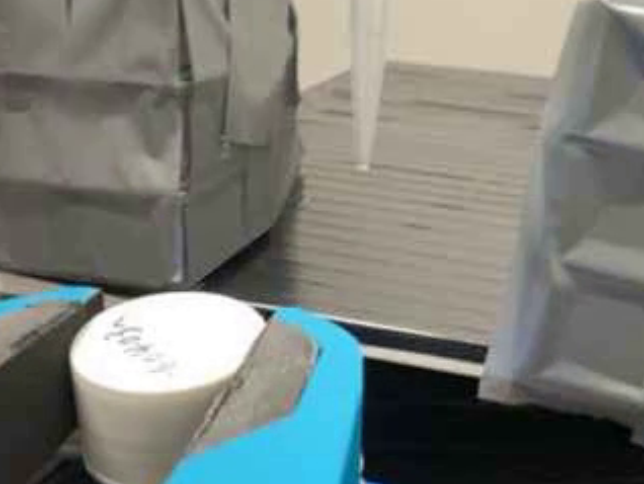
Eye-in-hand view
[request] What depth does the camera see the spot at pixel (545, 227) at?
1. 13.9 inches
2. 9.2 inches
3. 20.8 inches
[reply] 2.
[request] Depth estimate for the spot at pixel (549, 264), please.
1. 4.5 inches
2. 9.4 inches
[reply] 2.
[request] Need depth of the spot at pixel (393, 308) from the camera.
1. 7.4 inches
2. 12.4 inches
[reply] 2.
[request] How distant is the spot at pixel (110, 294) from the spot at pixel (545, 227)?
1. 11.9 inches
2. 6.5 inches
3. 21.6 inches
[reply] 2.
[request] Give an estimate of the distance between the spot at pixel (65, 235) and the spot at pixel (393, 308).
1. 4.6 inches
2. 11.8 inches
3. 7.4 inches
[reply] 1.
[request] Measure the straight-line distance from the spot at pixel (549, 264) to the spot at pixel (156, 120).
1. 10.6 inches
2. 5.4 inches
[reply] 2.
